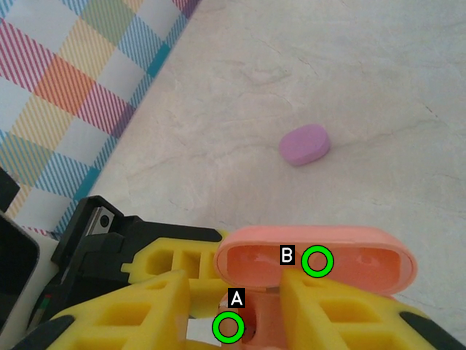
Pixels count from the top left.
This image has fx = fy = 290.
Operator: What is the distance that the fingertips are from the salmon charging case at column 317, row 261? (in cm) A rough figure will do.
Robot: 3
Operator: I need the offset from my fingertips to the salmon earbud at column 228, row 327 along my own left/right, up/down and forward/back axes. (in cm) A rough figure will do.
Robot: left: 0; down: 1; back: 1
